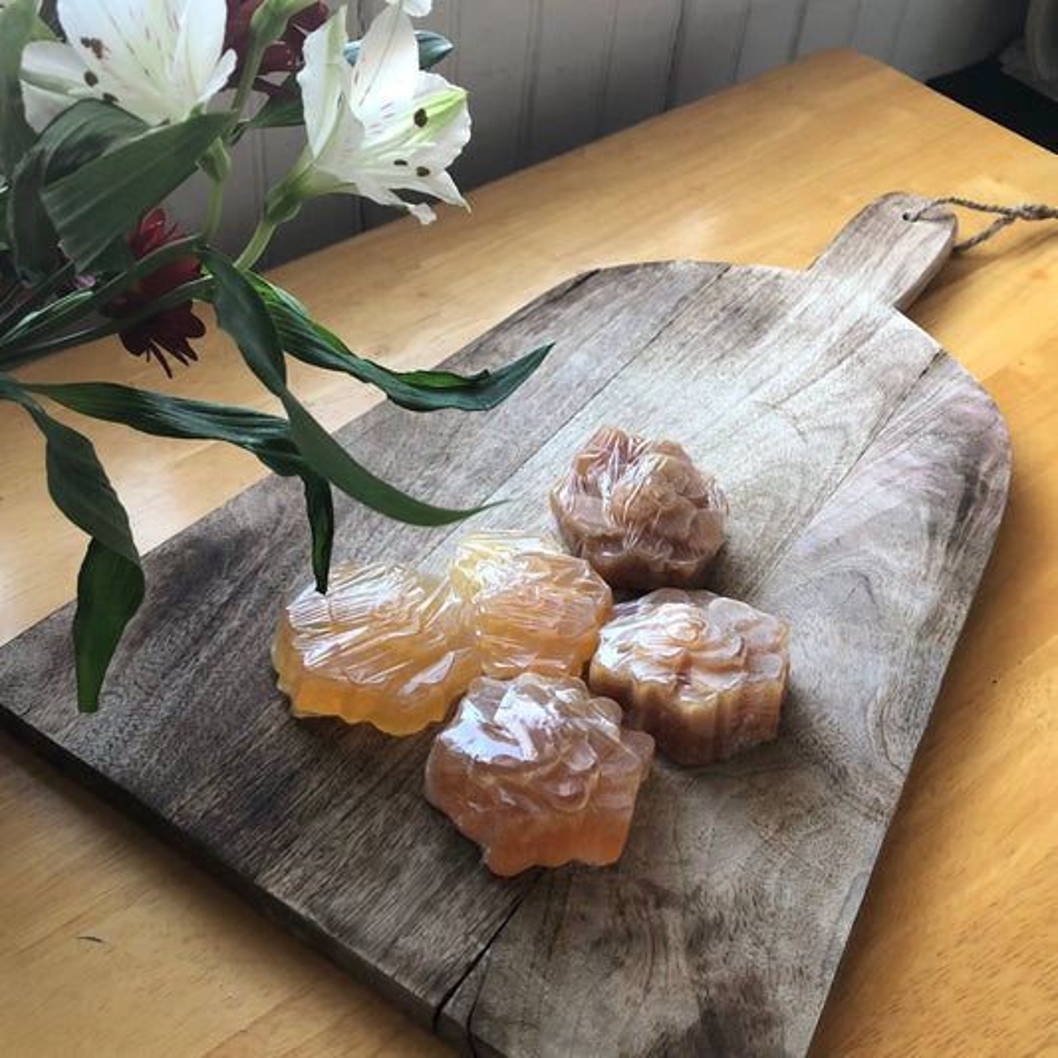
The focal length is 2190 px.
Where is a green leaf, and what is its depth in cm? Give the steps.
Position in the image: (209, 427)
Endpoints: (26, 384), (332, 503)
Size in pixels = sqrt((332 - 26)**2 + (503 - 384)**2) = 328 px
Real size ~ 10.5 cm
Distance = focal length * real size / size in pixels = 2190 * 10.5 / 328 = 70.1 cm
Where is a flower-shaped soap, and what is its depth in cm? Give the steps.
Position in the image: (538, 773)
Endpoints: (431, 751), (636, 793)
Size in pixels = sqrt((636 - 431)**2 + (793 - 751)**2) = 209 px
Real size ~ 7.3 cm
Distance = focal length * real size / size in pixels = 2190 * 7.3 / 209 = 76.5 cm
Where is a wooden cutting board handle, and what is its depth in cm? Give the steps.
Position in the image: (890, 249)
Endpoints: (810, 274), (955, 225)
Size in pixels = sqrt((955 - 810)**2 + (274 - 225)**2) = 153 px
Real size ~ 7.9 cm
Distance = focal length * real size / size in pixels = 2190 * 7.9 / 153 = 113.1 cm
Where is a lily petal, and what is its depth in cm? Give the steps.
Position in the image: (324, 82)
Endpoints: (318, 155), (334, 14)
Size in pixels = sqrt((334 - 318)**2 + (155 - 14)**2) = 142 px
Real size ~ 4.0 cm
Distance = focal length * real size / size in pixels = 2190 * 4.0 / 142 = 61.7 cm
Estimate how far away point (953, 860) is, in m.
0.82
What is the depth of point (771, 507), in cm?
94.6
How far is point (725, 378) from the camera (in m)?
1.02
